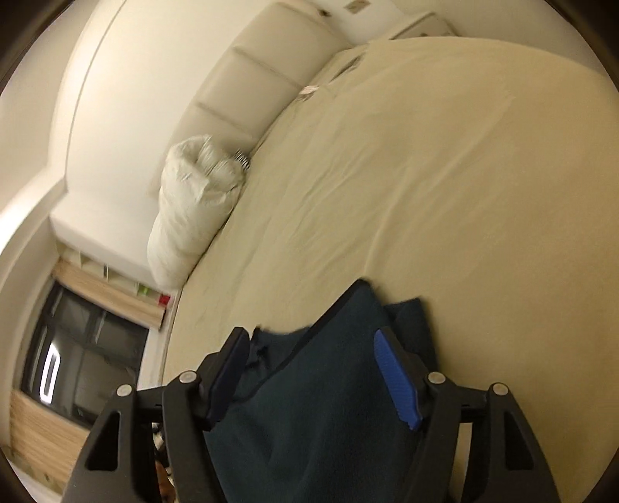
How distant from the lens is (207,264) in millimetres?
1021

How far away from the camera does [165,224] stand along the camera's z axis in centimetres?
103.4

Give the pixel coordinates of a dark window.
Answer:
(81,360)

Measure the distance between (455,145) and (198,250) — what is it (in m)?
1.214

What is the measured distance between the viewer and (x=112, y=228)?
1742mm

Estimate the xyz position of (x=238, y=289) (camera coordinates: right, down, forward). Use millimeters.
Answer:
(-167, 51, 531)

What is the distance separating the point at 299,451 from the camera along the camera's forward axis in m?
0.161

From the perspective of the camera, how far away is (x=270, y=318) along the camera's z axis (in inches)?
13.65

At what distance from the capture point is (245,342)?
0.347ft

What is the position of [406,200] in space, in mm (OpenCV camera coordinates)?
(94, -66, 214)

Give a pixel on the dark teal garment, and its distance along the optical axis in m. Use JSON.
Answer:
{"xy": [321, 395], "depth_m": 0.173}

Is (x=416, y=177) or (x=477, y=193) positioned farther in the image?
(x=416, y=177)

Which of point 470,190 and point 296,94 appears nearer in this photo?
point 470,190

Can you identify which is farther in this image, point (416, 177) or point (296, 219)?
point (296, 219)

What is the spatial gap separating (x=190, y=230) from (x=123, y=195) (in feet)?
4.602

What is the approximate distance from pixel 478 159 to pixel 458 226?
0.073m

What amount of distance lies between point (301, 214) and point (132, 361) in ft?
9.435

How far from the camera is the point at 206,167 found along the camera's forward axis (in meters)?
1.082

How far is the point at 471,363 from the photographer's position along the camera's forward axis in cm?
10.8
